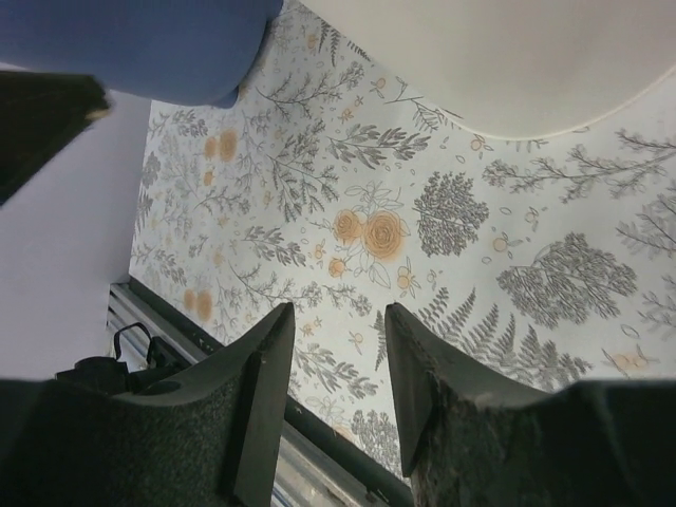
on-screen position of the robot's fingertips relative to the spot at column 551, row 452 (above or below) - Above.
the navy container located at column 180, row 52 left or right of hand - Left.
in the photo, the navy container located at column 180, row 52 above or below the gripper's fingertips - Above.
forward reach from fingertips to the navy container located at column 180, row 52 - 0.32 metres.
